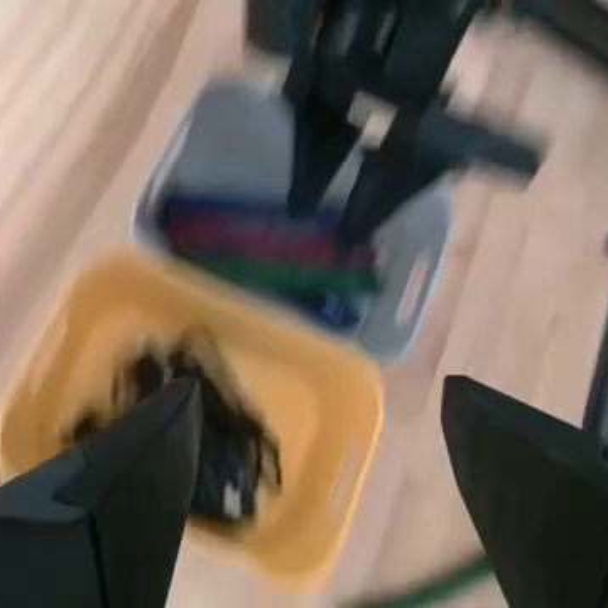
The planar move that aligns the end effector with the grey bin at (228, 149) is five centimetres to the left and three centimetres up.
